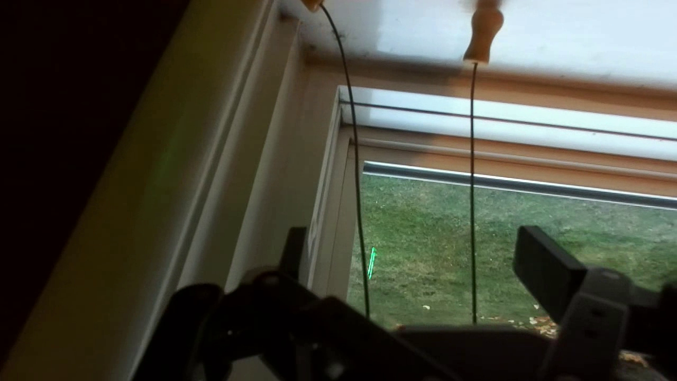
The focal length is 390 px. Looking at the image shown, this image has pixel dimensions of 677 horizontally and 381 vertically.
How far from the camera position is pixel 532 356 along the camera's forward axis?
0.087 m

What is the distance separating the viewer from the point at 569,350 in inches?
3.06

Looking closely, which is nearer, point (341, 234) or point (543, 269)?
point (543, 269)

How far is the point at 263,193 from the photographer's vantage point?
8.97 inches

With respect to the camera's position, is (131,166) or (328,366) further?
(131,166)

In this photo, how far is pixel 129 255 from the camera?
15.0cm

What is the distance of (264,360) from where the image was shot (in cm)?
11.4

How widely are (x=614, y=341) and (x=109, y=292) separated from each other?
0.157 m

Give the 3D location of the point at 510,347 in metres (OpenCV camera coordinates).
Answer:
(0.039, 0.036, 0.090)

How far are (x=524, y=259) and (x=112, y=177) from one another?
0.568 feet

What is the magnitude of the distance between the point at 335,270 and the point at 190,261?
14.9 centimetres

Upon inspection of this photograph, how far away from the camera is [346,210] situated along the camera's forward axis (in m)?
0.324

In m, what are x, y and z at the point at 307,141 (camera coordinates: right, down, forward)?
(-0.024, -0.036, 0.266)

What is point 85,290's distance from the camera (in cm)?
14.4

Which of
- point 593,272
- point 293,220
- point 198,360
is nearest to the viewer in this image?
point 198,360

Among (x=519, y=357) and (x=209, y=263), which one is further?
(x=209, y=263)

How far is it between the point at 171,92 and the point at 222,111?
0.025m

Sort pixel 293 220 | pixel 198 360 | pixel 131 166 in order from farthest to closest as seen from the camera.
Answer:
pixel 293 220, pixel 131 166, pixel 198 360

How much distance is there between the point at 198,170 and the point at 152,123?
3.2cm

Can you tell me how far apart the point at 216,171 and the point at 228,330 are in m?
0.093

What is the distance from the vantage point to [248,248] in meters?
0.213

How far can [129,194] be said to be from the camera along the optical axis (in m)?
0.160

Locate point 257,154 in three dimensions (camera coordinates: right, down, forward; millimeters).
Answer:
(-46, -21, 211)
